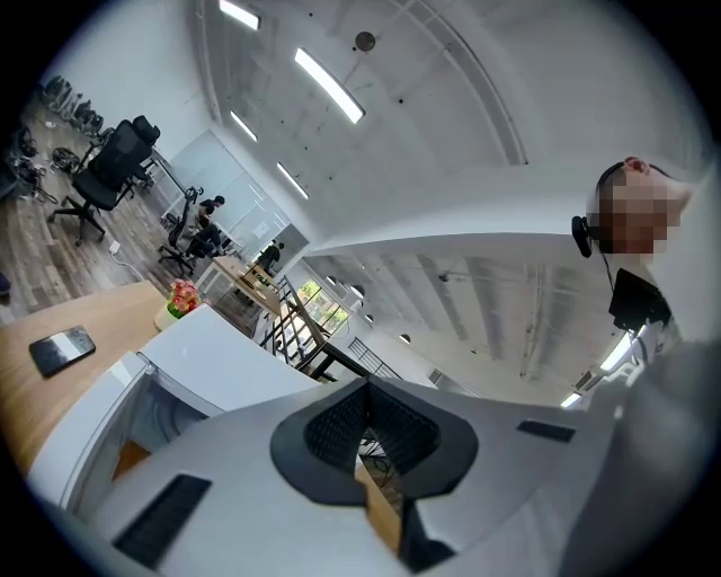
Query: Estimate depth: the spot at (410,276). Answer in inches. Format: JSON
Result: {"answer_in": 179.8}
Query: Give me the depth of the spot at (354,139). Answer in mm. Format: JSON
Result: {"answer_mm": 2495}
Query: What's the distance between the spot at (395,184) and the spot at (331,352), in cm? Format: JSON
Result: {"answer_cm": 295.0}
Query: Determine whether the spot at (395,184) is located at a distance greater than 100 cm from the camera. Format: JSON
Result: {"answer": true}
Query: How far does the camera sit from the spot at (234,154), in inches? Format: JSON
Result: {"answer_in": 131.2}
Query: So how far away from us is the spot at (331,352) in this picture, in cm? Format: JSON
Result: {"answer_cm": 130.2}
